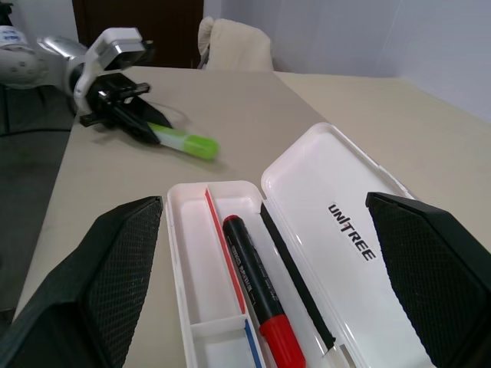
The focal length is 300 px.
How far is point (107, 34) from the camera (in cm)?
31.3
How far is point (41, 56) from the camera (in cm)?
35.5
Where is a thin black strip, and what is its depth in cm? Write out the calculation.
Position in the image: (295, 268)
Endpoints: (260, 209), (332, 347)
Size in pixels = sqrt((332 - 260)^2 + (347 - 209)^2) = 156 px
Actual size ≈ 13.2 cm
Distance = focal length * actual size / size in pixels = 300 * 13.2 / 156 = 25.4 cm
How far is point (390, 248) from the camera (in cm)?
8.9
